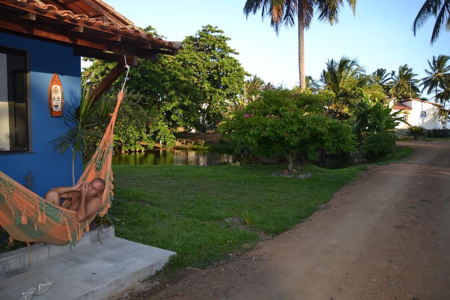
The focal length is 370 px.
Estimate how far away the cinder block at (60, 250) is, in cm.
394.7
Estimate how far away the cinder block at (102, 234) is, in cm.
439.1
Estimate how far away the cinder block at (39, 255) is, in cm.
378.3
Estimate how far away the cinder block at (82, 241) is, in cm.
419.5
